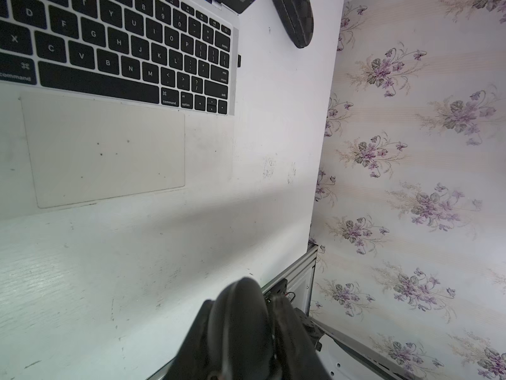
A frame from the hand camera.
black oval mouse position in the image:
(240, 315)
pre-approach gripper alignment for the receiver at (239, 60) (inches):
left 1; up 4
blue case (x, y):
No blue case in view
